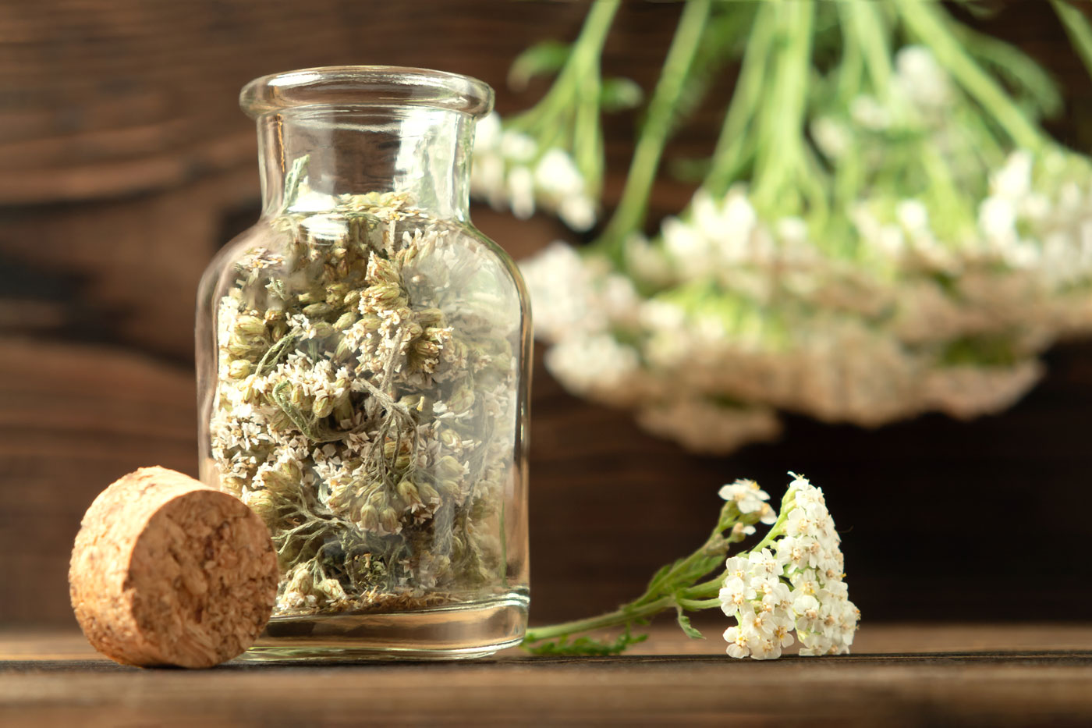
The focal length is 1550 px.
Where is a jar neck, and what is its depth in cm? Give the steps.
Position in the image: (365, 157)
Endpoints: (260, 157), (467, 157)
Size in pixels = 467 - 260 = 207 px
Real size ≈ 3.5 cm
Distance from the camera = focal length * real size / size in pixels = 1550 * 3.5 / 207 = 26.2 cm
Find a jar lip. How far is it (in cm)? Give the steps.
Position in the image: (366, 90)
Endpoints: (239, 94), (491, 90)
Size in pixels = sqrt((491 - 239)^2 + (94 - 90)^2) = 252 px
Real size ≈ 4.1 cm
Distance from the camera = focal length * real size / size in pixels = 1550 * 4.1 / 252 = 25.2 cm
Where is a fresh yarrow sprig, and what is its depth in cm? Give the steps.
Position in the image: (742, 585)
Endpoints: (523, 644), (841, 555)
Size in pixels = sqrt((841 - 523)^2 + (644 - 555)^2) = 330 px
Real size ≈ 5.2 cm
Distance from the camera = focal length * real size / size in pixels = 1550 * 5.2 / 330 = 24.4 cm
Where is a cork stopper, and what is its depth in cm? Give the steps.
Position in the image: (171, 573)
Endpoints: (76, 540), (272, 605)
Size in pixels = sqrt((272 - 76)^2 + (605 - 540)^2) = 206 px
Real size ≈ 3.1 cm
Distance from the camera = focal length * real size / size in pixels = 1550 * 3.1 / 206 = 23.3 cm
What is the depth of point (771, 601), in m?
0.24
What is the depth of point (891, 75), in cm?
33.5
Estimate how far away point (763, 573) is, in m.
0.24
